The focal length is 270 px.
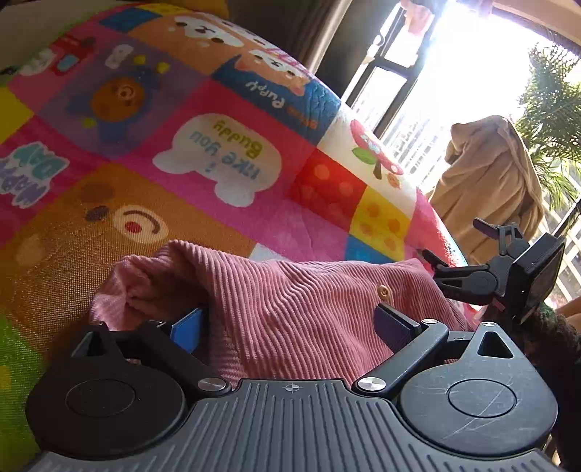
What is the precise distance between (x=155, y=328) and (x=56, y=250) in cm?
14.3

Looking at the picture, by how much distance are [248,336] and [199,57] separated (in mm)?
402

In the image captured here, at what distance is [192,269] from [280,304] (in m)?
0.06

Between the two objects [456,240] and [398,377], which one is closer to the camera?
[398,377]

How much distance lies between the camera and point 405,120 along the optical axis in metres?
2.36

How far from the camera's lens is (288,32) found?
0.69 metres

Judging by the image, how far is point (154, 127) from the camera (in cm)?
30.3

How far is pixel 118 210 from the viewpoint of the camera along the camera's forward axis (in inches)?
7.90

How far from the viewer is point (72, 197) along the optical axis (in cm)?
19.1

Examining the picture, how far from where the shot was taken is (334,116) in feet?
1.34

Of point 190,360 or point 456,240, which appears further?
point 456,240

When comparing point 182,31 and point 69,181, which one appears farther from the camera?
point 182,31

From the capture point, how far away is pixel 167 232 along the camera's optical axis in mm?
212

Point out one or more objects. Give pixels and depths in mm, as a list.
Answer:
- tan cloth (490, 182): 718 mm
- small brass-coloured button (384, 289): 214 mm
- pink ribbed garment (298, 301): 161 mm
- patchwork quilt (225, 203): 287 mm

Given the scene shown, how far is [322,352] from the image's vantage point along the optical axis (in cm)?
14.3

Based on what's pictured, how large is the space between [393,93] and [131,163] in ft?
9.30

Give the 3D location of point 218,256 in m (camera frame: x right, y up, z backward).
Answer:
(-0.044, -0.010, -0.162)

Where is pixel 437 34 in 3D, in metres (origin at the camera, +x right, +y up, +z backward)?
(1.460, 2.029, -1.809)
